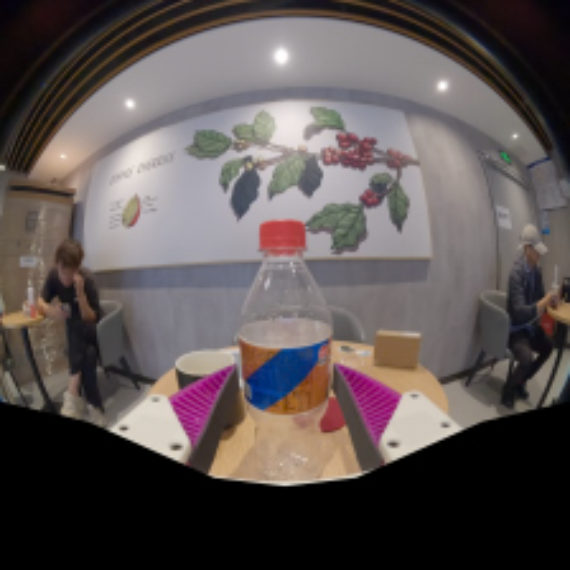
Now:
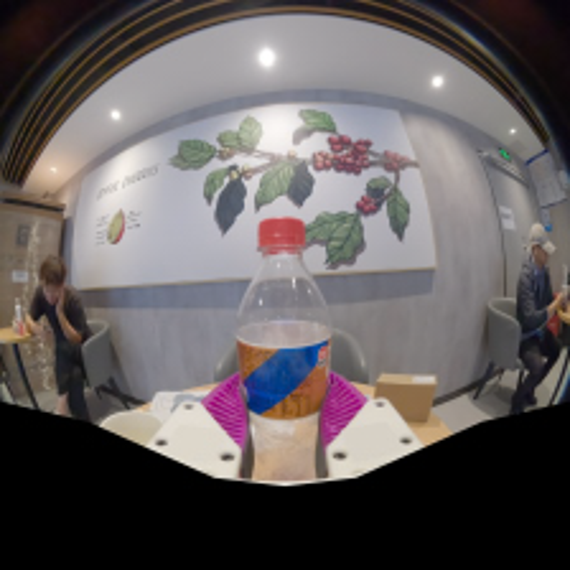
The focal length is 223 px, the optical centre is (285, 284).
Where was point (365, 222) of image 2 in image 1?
[367, 213]
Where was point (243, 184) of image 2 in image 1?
[257, 174]
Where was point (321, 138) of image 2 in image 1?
[330, 135]
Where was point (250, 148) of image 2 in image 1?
[264, 141]
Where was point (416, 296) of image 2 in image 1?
[411, 283]
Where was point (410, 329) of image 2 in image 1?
[406, 313]
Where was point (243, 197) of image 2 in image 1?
[257, 186]
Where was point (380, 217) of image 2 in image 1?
[381, 209]
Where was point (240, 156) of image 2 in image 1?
[254, 148]
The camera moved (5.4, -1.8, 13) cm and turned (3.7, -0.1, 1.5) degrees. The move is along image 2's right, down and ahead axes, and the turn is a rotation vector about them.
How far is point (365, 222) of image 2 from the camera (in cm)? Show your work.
Same point in image 1: (367, 213)
Lens distortion: too large to triangulate
Depth by eye ≈ 117.1 cm
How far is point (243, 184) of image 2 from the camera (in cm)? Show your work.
Same point in image 1: (257, 174)
Lens distortion: too large to triangulate
Depth by eye ≈ 120.3 cm
